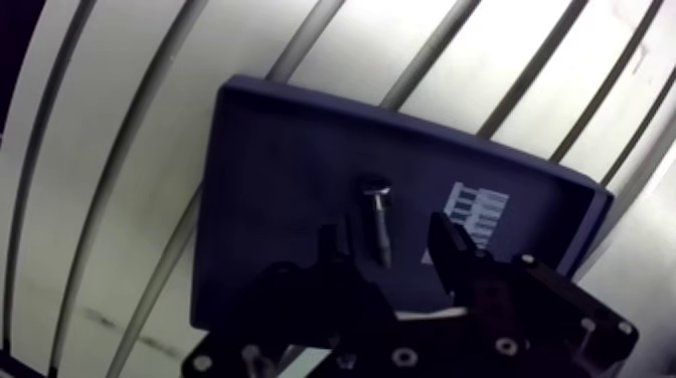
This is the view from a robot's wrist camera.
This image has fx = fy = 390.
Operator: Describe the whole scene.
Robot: A dark navy tray sits on a pale, slatted surface with dark grooves. Inside it are a bolt-like metal piece and a white printed label. Dark gripper parts reach in from the bottom of the view.
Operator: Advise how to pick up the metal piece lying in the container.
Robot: Grip it gently across its narrow shaft.
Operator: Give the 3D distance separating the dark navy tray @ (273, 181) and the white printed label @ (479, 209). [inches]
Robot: roughly 4.3 inches
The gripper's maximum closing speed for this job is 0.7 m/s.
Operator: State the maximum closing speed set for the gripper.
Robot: The maximum closing speed is 0.7 m/s.
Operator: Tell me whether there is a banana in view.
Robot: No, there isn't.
